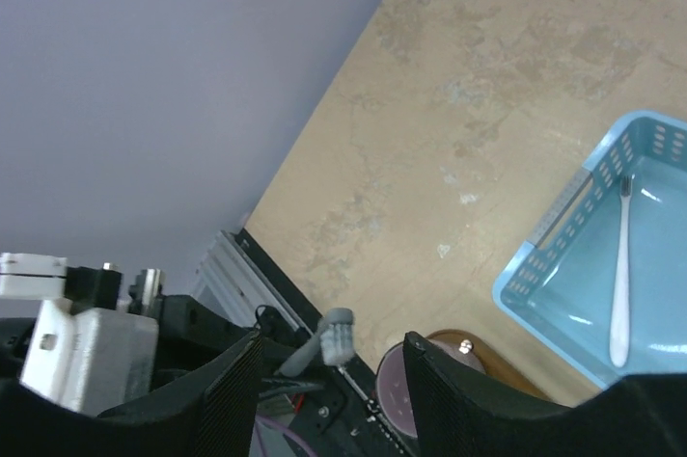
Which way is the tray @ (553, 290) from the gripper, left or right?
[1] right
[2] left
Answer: [1] right
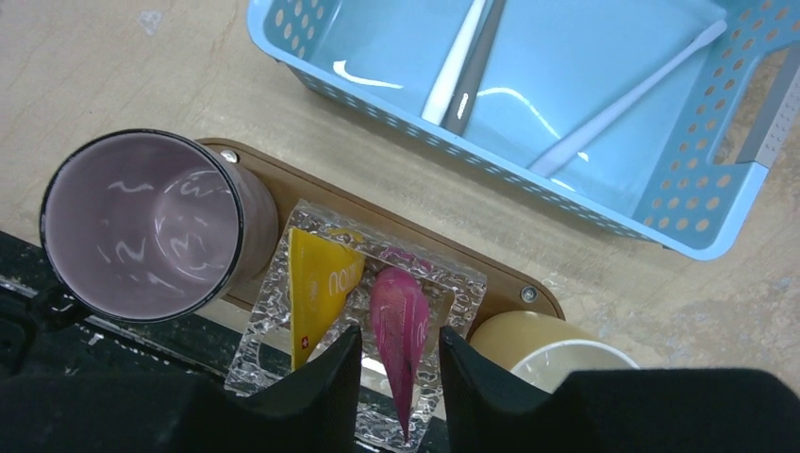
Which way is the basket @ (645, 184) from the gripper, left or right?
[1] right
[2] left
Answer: [1] right
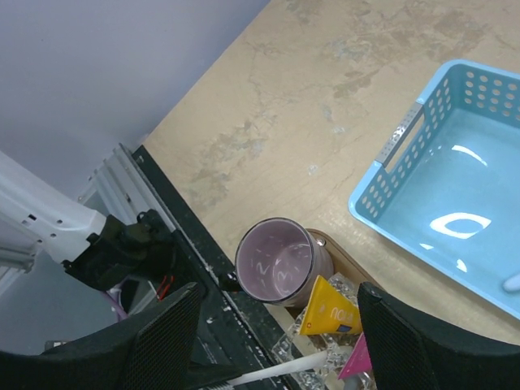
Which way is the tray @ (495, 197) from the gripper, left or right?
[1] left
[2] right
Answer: [2] right
